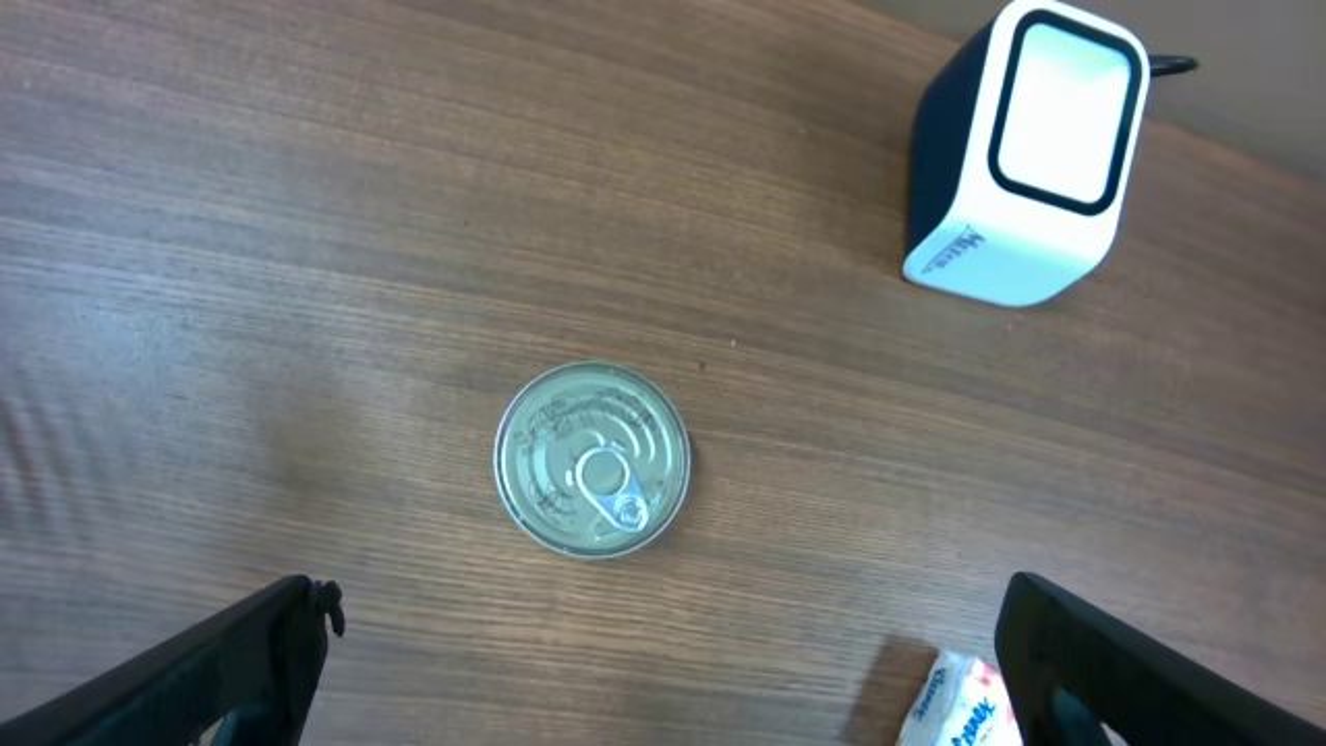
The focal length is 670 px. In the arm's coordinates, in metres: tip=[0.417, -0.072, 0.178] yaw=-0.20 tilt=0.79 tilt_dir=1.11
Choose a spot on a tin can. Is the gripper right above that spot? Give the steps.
Tin can: pixel (595, 461)
Going straight down, the gripper lands at: (541, 590)
Error right in the picture ≈ 0.015 m
Error up in the picture ≈ 0.048 m
Picture right, in the arm's axes = (cos(yaw), sin(yaw)) = (cos(-0.20), sin(-0.20)) = (0.980, -0.199)
Picture up, in the arm's axes = (-sin(yaw), cos(yaw)) = (0.199, 0.980)
Move = error right × picture right + error up × picture up = 0.015 × (0.980, -0.199) + 0.048 × (0.199, 0.980) = (0.024, 0.044) m
New position = tip + move = (0.417, -0.072) + (0.024, 0.044) = (0.441, -0.028) m
Distance to move = √(0.024² + 0.044²) = 0.050 m
Lined up (within 0.02 m)? 0.050 ≥ 0.02, so no
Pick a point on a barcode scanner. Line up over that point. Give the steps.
Barcode scanner: pixel (1030, 150)
Going straight down, the gripper lands at: (541, 590)
Error right in the picture ≈ 0.203 m
Error up in the picture ≈ 0.194 m
Picture right, in the arm's axes = (cos(yaw), sin(yaw)) = (cos(-0.20), sin(-0.20)) = (0.980, -0.199)
Picture up, in the arm's axes = (-sin(yaw), cos(yaw)) = (0.199, 0.980)
Move = error right × picture right + error up × picture up = 0.203 × (0.980, -0.199) + 0.194 × (0.199, 0.980) = (0.238, 0.150) m
New position = tip + move = (0.417, -0.072) + (0.238, 0.150) = (0.655, 0.078) m
Distance to move = √(0.238² + 0.150²) = 0.281 m
Lined up already (within 0.02 m)? 0.281 ≥ 0.02, so no
